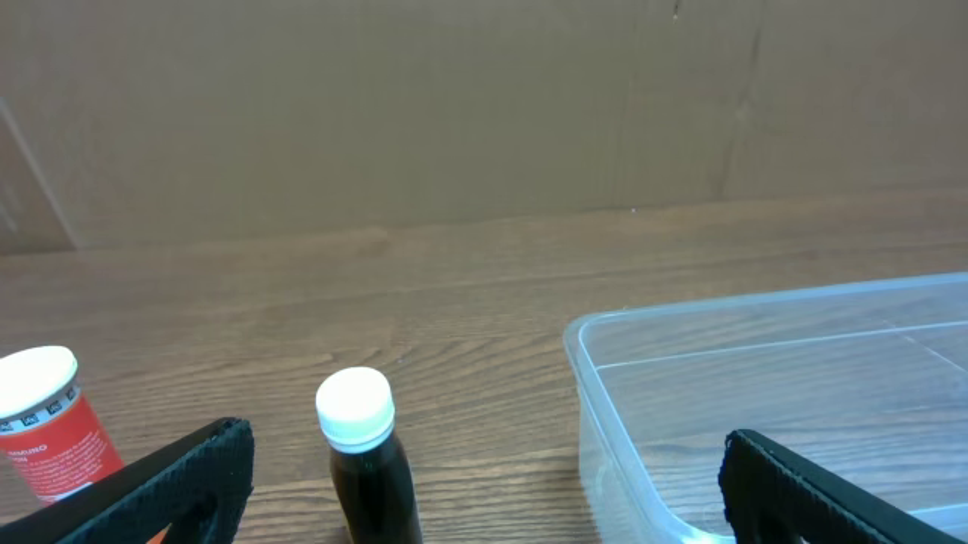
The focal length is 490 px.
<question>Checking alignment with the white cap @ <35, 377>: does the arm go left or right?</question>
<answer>With the gripper as reference, the white cap @ <35, 377> sits to the left.</answer>
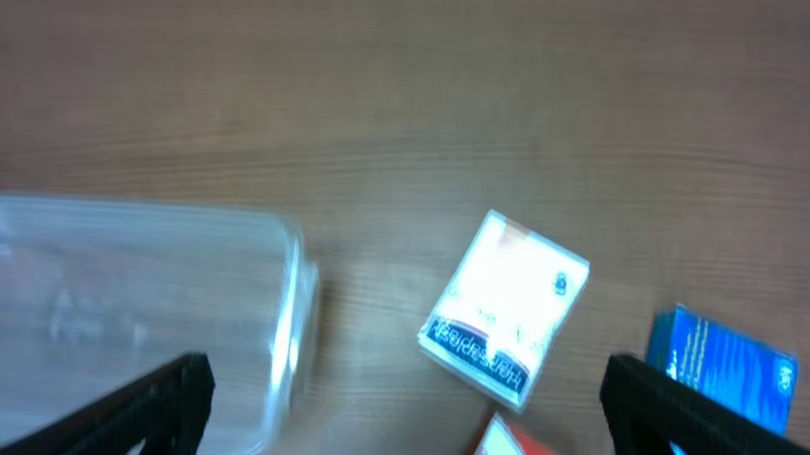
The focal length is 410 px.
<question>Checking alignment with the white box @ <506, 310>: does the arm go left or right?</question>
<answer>With the gripper as reference, the white box @ <506, 310> sits to the right.</answer>
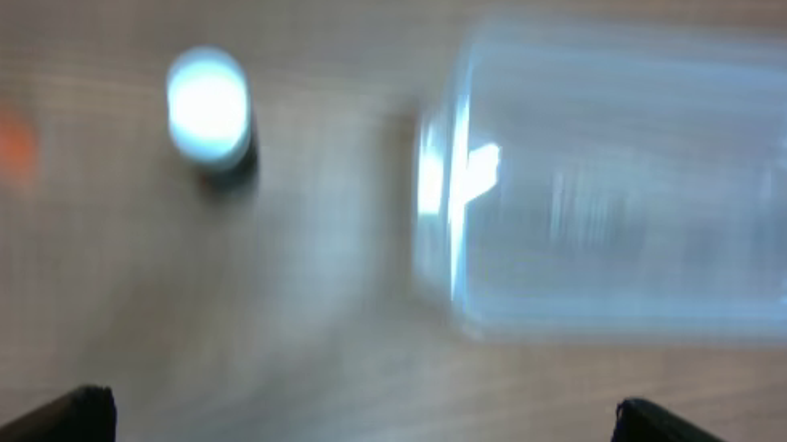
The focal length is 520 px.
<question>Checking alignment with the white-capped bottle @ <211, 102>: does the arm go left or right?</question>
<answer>With the gripper as reference, the white-capped bottle @ <211, 102> sits to the left.</answer>
